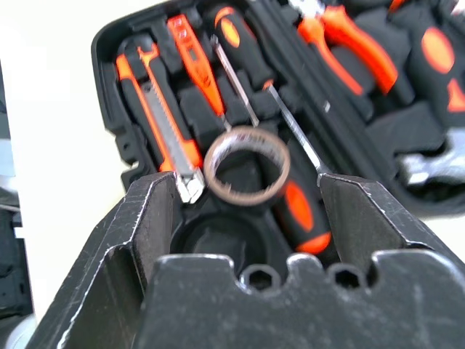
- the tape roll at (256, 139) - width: 52 mm
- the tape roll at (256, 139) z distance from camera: 190 mm
